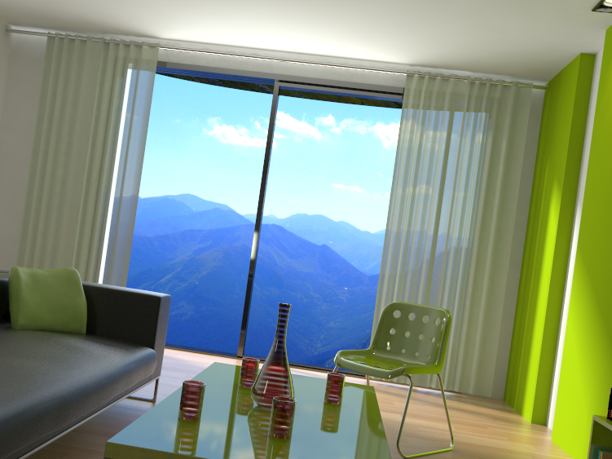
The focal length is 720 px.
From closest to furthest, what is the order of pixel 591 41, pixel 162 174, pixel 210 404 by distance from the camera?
pixel 210 404
pixel 591 41
pixel 162 174

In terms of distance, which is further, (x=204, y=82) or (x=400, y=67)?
(x=204, y=82)

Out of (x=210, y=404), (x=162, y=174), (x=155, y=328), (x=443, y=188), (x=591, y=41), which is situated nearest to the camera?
(x=210, y=404)

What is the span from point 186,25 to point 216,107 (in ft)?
21.9

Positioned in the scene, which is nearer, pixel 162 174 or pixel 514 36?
pixel 514 36

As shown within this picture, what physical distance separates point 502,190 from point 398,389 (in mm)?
1818

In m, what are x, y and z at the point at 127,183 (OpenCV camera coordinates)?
(-1.53, -0.40, 6.15)

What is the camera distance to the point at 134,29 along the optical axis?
602cm

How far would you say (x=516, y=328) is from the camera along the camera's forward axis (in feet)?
19.5

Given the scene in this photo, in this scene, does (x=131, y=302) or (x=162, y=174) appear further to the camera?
(x=162, y=174)

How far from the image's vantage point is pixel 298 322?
1234cm

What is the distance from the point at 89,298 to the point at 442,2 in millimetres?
2810

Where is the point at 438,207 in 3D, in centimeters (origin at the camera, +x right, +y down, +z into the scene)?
(109, -18, 600)

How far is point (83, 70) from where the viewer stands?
6.21m

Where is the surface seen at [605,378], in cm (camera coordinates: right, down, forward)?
(158, 79, 390)

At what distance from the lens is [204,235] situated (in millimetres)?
12292

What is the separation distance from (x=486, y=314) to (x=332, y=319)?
6.50 m

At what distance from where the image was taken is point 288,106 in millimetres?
12499

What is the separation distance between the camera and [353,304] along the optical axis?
40.3 ft

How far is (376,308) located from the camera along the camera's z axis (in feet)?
19.7

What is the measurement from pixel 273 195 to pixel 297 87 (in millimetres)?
6187

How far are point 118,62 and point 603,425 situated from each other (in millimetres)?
4714

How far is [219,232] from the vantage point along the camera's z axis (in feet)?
40.5
